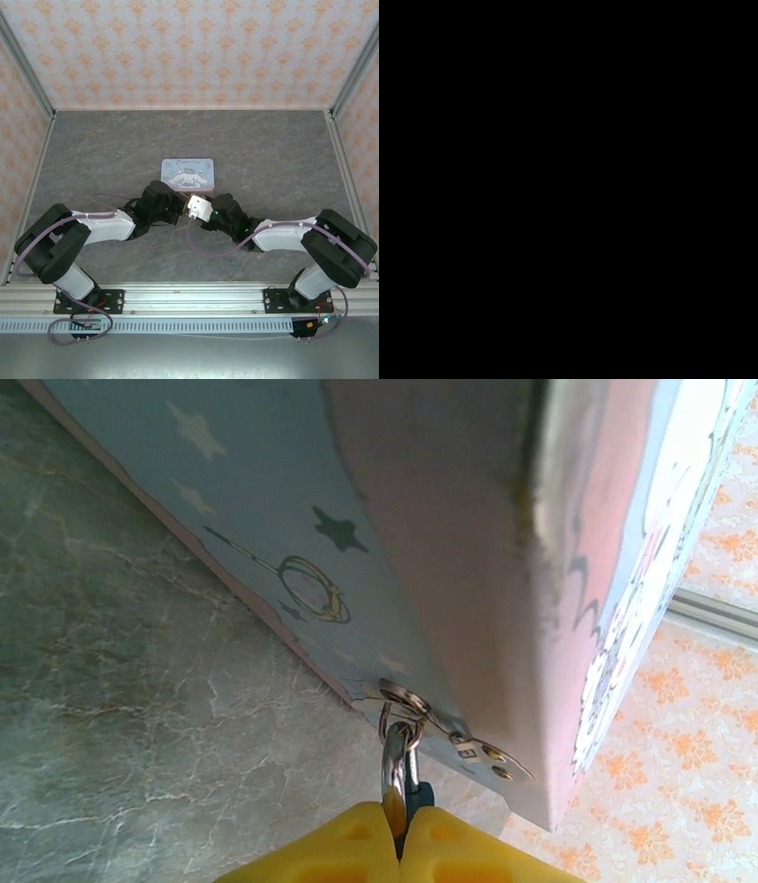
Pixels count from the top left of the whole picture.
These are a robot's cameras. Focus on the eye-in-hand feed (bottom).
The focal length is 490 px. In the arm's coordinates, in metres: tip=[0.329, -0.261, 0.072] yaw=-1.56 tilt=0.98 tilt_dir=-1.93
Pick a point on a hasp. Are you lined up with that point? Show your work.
Hasp: pixel (430, 716)
Where the gripper would land, going straight down: (201, 699)
Error right in the picture ≈ 0.020 m
Error up in the picture ≈ 0.011 m, after correcting for the viewing angle (in raw pixels, the point is below the landing spot)
Picture right, in the arm's axes = (cos(yaw), sin(yaw)) = (cos(-1.56), sin(-1.56)) = (0.011, -1.000)
Picture up, in the arm's axes = (-sin(yaw), cos(yaw)) = (1.000, 0.011)
Move = error right × picture right + error up × picture up = 0.020 × (0.011, -1.000) + 0.011 × (1.000, 0.011) = (0.011, -0.020) m
Target = tip + move = (0.329, -0.261) + (0.011, -0.020) = (0.340, -0.281) m
Length of the move = √(0.011² + (-0.020)²) = 0.023 m
Lined up (within 0.02 m)? 0.023 ≥ 0.02, so no
